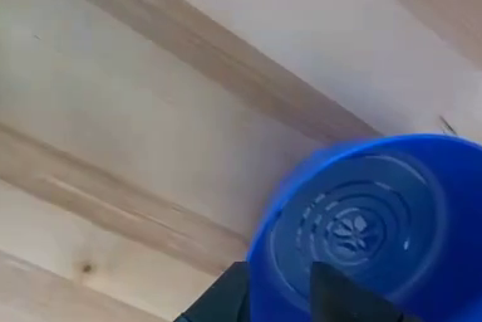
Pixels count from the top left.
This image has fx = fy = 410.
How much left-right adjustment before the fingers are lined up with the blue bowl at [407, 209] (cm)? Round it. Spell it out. Right six centimetres.
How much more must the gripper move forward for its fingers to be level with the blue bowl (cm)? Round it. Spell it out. Nine centimetres.
